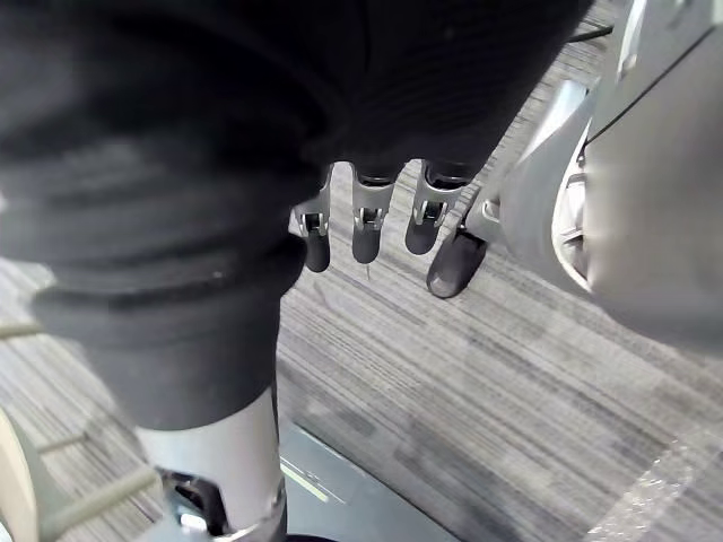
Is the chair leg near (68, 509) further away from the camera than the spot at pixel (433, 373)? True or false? False
